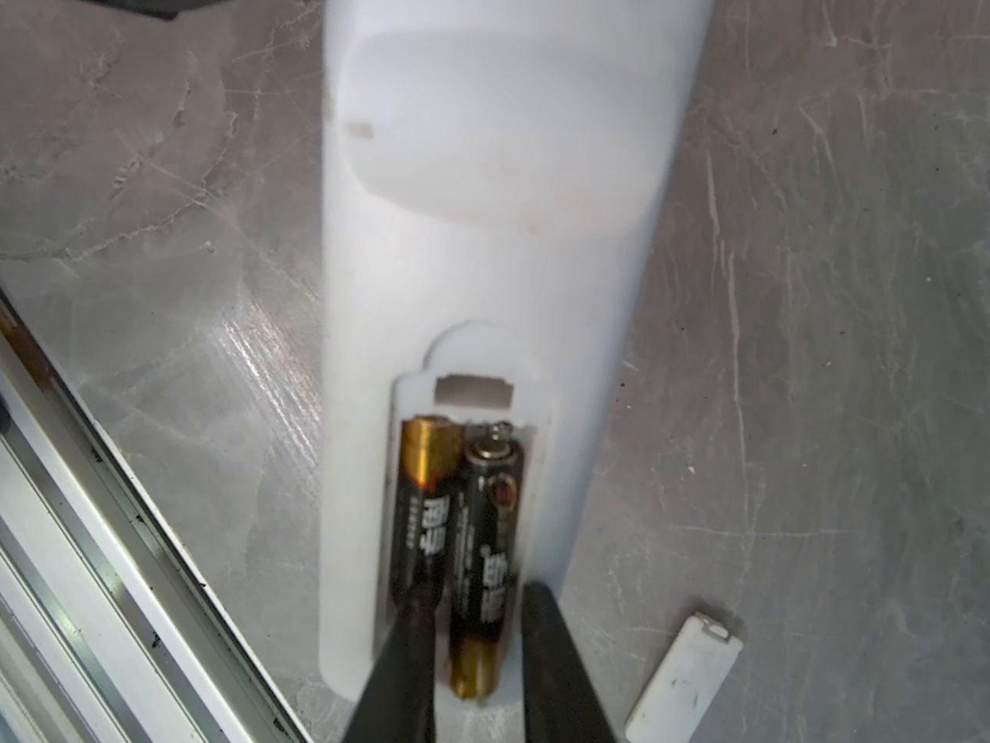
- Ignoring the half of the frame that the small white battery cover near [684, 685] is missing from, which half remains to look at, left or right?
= right
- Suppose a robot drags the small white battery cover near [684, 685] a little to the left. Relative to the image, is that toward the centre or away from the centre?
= toward the centre
